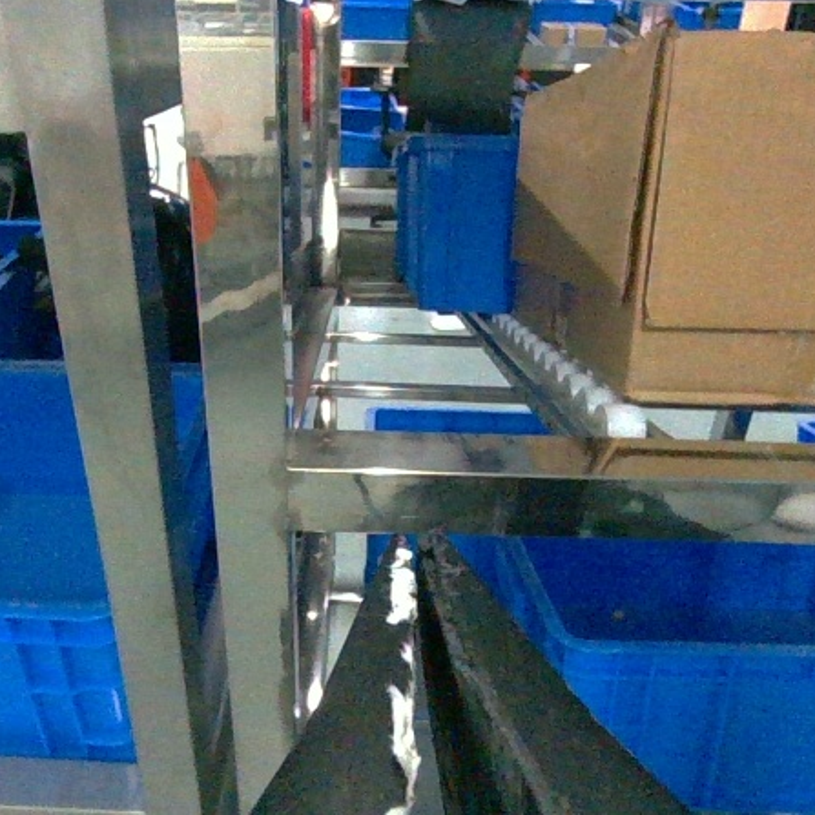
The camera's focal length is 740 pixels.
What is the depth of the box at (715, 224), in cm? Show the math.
True size: about 19.5 cm
Endpoints: (713, 403), (718, 33)
Size in the image = sqrt((718 - 713)^2 + (403 - 33)^2) = 370 px
Distance from the camera = focal length * true size / size in the image = 740 * 19.5 / 370 = 39.0 cm
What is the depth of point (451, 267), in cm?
75.6
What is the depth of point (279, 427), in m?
0.339
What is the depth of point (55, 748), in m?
0.515
